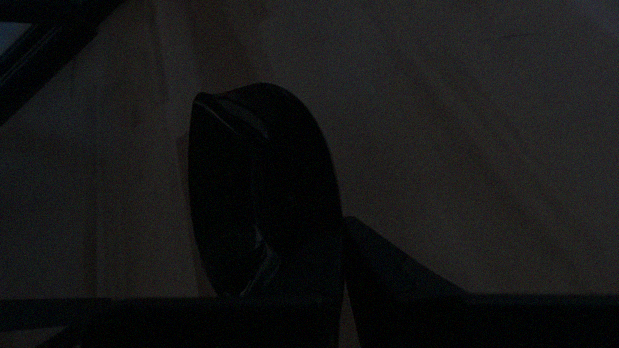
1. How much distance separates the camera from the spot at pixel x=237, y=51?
224 millimetres.
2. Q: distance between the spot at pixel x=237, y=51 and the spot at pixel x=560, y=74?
189 millimetres.
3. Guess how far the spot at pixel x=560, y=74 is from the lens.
126 millimetres.
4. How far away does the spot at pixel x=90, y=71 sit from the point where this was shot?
325 millimetres.
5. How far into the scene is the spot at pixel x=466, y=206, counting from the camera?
127 millimetres.
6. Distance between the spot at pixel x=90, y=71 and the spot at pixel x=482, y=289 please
393 millimetres.
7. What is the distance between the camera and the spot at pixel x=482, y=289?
116 millimetres.
